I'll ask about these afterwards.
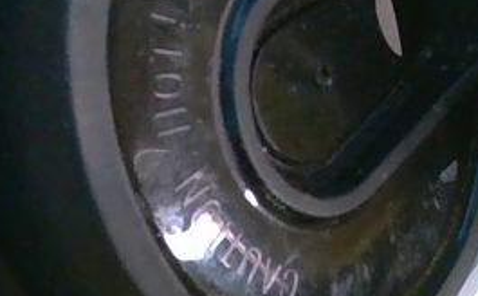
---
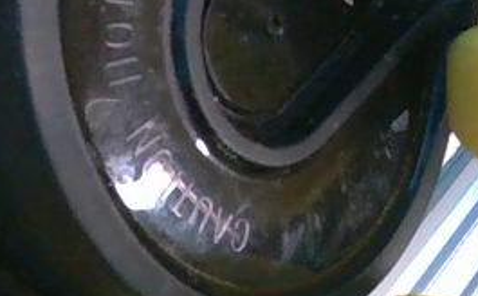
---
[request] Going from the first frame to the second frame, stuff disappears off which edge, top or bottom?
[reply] top
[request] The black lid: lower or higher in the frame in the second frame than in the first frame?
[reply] higher
